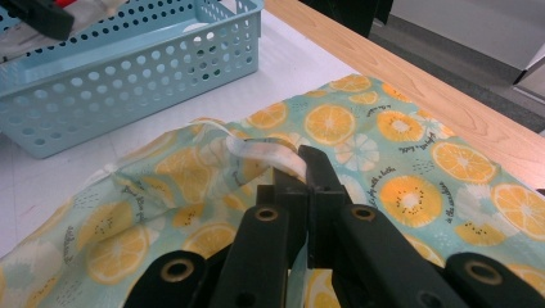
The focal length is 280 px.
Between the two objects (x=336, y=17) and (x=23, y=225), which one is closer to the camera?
(x=23, y=225)

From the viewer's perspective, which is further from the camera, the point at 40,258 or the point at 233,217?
the point at 233,217

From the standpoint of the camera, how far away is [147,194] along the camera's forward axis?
21.6 centimetres

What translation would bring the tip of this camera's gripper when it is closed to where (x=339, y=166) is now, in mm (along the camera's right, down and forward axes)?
(55, 5, 150)

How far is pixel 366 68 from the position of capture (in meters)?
0.39

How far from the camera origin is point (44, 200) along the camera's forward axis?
254mm

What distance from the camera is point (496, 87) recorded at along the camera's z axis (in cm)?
128.5

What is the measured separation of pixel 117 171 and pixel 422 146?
25.8 centimetres

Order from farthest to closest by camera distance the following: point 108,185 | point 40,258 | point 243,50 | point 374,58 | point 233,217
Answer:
point 374,58, point 243,50, point 233,217, point 108,185, point 40,258

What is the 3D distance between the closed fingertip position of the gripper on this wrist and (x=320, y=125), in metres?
0.19

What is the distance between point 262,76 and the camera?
36.3 centimetres

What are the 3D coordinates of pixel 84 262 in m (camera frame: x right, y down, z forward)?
(-0.142, 0.082, 0.209)

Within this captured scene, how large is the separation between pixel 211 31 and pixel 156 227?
0.20 metres

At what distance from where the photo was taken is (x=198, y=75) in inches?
12.59

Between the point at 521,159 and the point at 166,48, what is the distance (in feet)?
1.24

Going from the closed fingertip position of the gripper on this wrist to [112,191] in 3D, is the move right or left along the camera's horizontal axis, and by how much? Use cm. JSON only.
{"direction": "left", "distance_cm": 12.7}

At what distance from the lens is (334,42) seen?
0.44m

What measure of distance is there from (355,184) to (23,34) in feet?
0.94

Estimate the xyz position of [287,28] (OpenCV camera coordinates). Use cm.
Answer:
(2.4, -19.7, 44.0)

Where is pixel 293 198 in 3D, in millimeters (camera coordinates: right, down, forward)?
(7, 14, 85)

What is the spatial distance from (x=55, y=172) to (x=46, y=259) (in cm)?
13.1

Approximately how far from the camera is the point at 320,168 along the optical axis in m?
0.10

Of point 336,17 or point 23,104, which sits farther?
point 336,17

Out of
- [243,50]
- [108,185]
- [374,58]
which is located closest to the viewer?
[108,185]

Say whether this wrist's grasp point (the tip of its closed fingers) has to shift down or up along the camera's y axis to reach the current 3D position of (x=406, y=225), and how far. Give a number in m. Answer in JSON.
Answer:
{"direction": "down", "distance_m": 0.051}

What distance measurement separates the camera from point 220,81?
1.131ft

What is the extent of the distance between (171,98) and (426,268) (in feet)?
1.04
